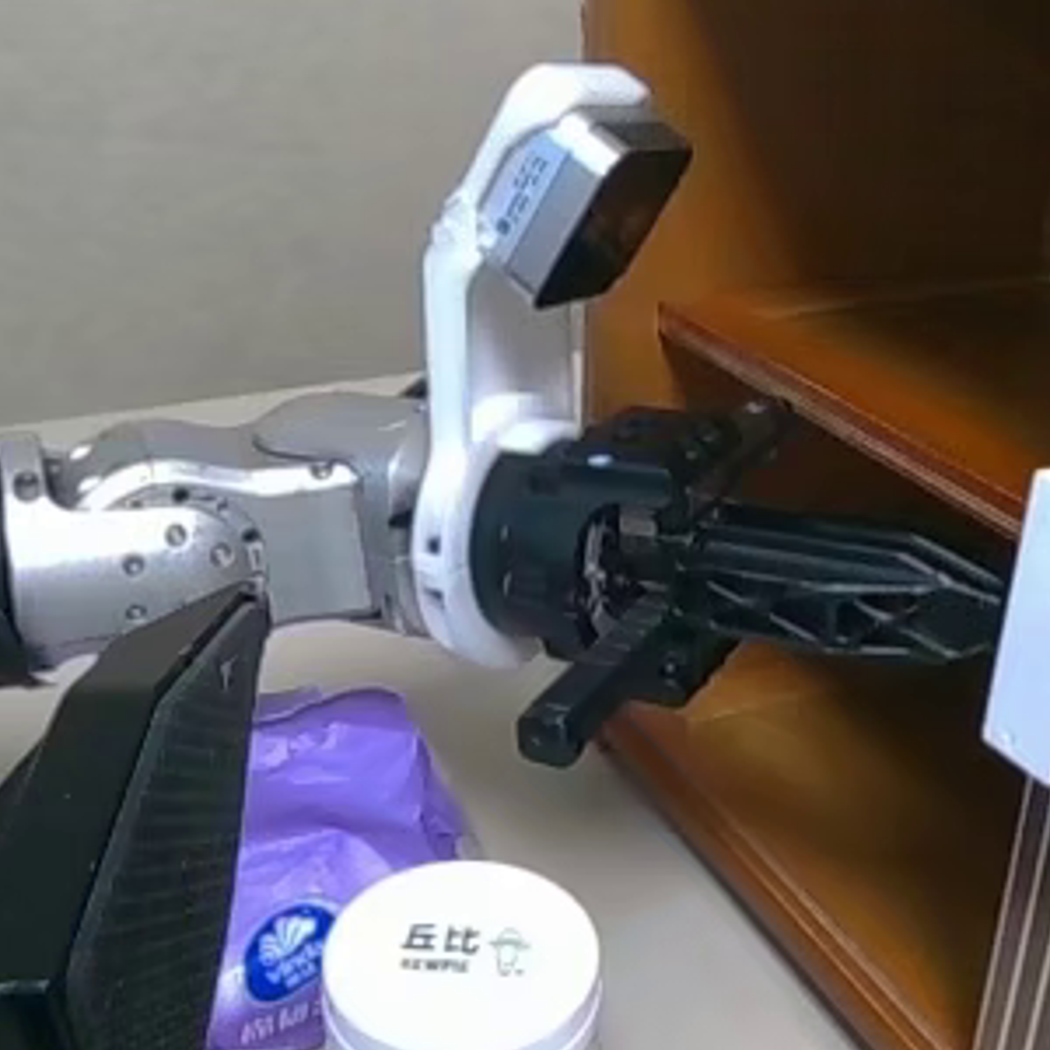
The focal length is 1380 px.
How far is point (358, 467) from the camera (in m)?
0.322
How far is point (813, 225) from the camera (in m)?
0.406
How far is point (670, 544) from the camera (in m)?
0.282
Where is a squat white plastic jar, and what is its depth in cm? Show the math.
Location: (460, 964)
Endpoints: (327, 1044), (596, 1044)
Span in pixels = 596 - 327 = 269 px
Real span ≈ 4.9 cm
Depth = focal length × real span / span in pixels = 1380 × 4.9 / 269 = 25.1 cm
